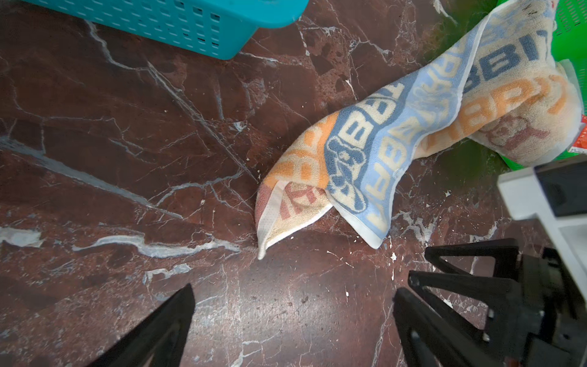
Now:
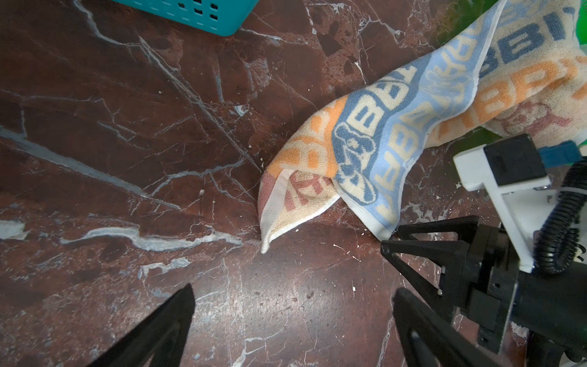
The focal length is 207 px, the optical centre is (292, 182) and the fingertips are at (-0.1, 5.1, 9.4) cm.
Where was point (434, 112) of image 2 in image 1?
[420, 126]
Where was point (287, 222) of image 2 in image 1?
[282, 230]
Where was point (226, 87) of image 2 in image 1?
[226, 105]
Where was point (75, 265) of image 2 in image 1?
[85, 271]
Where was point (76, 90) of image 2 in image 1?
[90, 111]
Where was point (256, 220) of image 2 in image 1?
[253, 228]
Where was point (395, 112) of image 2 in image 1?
[384, 126]
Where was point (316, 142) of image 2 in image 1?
[309, 156]
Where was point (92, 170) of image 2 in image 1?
[103, 183]
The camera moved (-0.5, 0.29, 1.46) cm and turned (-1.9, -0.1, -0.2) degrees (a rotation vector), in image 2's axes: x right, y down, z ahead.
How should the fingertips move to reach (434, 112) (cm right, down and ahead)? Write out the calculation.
Same point in image 1: (420, 126)
Lens distortion: small
Corrected for the turn = (420, 126) rotated by (1.9, 0.1, 0.2) degrees = (422, 119)
Shift in x = 422 - 434 = -12 px
Pixels from centre = 422 - 292 = 130 px
Depth = (focal length · move right - pixels from centre · move ahead) / shift = (207 · (-0.5) - 130 · 1.46) / (-12) = (-103.5 - 189.8) / (-12) = -293.3 / (-12) = 24.4 cm
Right of the camera ≈ 16.8 cm
Down from the camera ≈ -7.8 cm
From the fingertips = (right, down, depth) - fingertips = (16.8, -7.8, 24.4) - (-0.1, 5.1, 9.4) = (16.9, -12.9, 15.0) cm
Between the fingers? no
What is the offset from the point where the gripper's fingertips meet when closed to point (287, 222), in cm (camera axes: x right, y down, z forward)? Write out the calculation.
Same point in image 1: (282, 230)
Lens distortion: small
Corrected for the turn = (282, 230) rotated by (1.9, 0.1, 0.2) degrees = (282, 223)
Shift in x = 282 - 287 = -5 px, too small to triangulate
Estimated depth ≈ 20.3 cm
Right of the camera ≈ -0.5 cm
Down from the camera ≈ 3.6 cm
From the fingertips = (right, down, depth) - fingertips = (-0.5, 3.6, 20.3) - (-0.1, 5.1, 9.4) = (-0.4, -1.5, 10.9) cm
Between the fingers? no
